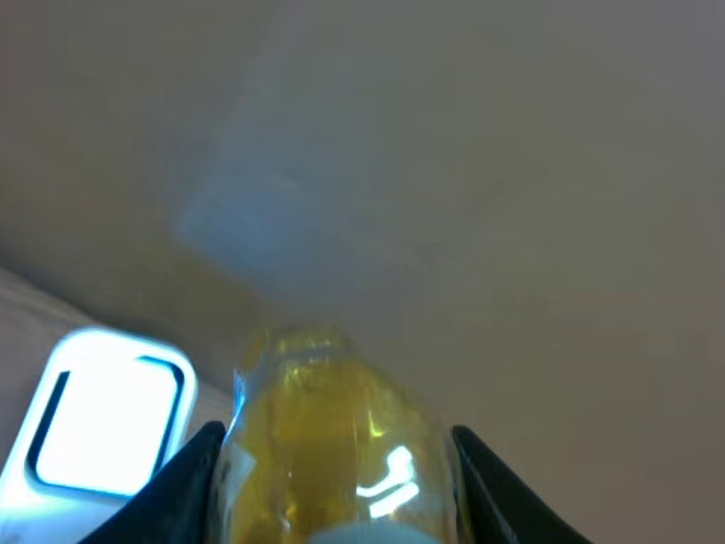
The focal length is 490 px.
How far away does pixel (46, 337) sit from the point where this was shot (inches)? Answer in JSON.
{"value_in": 14.4}
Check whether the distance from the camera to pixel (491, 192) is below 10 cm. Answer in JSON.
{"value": false}
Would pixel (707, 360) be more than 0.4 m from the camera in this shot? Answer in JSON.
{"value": false}
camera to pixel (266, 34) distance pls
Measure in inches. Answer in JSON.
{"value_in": 9.0}
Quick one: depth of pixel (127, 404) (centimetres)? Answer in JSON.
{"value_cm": 29.3}
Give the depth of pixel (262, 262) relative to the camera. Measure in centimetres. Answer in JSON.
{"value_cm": 32.3}
